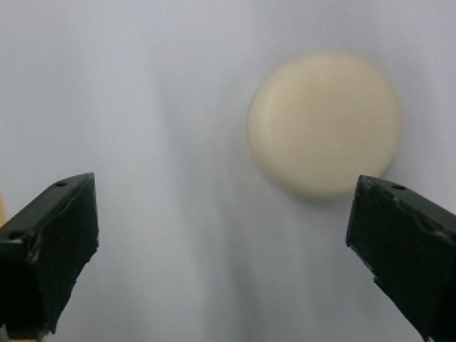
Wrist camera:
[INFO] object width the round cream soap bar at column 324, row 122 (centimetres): 6
